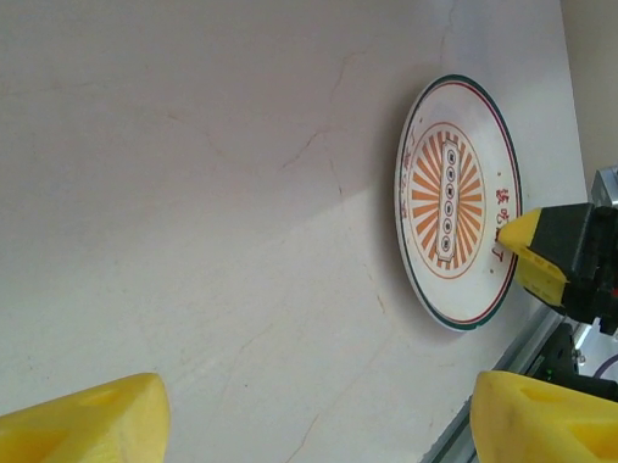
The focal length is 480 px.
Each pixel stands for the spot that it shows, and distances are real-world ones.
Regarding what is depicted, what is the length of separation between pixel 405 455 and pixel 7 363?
24.3 centimetres

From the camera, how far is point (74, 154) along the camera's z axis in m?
0.17

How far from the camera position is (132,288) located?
0.19 metres

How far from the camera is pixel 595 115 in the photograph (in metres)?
0.61

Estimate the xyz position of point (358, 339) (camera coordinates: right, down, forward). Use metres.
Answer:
(0.029, 0.062, 0.280)

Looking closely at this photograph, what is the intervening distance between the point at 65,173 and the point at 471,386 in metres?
0.33

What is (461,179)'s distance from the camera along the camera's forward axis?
1.202 ft

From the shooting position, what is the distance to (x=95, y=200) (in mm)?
177

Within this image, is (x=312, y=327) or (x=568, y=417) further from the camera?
(x=312, y=327)

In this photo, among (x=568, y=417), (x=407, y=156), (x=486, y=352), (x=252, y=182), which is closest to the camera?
(x=568, y=417)

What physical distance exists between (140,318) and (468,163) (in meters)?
0.28

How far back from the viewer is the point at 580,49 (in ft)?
1.94

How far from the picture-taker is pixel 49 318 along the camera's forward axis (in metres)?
0.17

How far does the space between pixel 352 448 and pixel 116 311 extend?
0.538 ft

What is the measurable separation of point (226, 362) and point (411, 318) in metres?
0.14

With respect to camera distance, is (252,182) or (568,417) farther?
(252,182)

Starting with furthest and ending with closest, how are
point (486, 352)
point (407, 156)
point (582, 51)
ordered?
point (582, 51) → point (486, 352) → point (407, 156)

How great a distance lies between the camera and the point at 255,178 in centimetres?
22.9

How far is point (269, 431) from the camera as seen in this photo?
23.3 centimetres

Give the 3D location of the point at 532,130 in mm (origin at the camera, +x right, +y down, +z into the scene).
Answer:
(221, -100, 469)

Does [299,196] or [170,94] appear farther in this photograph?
[299,196]

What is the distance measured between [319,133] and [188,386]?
0.469ft

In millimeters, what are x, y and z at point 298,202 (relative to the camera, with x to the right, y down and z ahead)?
(-6, -15, 248)
